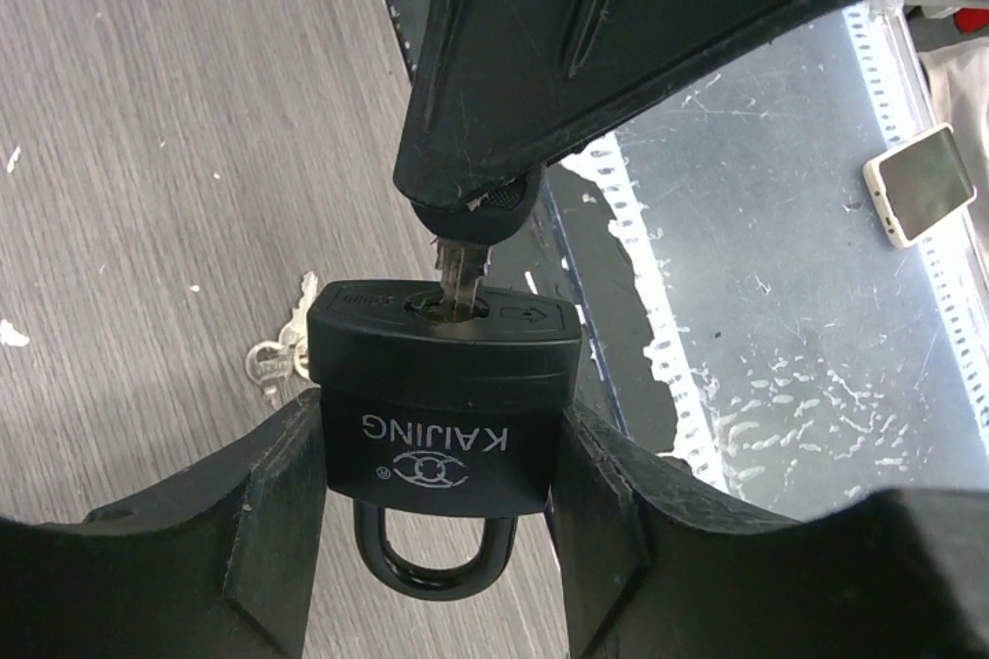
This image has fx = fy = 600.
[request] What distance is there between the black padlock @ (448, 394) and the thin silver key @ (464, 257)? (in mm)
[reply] roughly 28 millimetres
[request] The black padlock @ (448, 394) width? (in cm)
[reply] Close to 5.0 centimetres.
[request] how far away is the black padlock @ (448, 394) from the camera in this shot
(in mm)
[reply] Roughly 118 millimetres.
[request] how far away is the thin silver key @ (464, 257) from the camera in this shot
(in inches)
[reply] Its depth is about 4.7 inches.
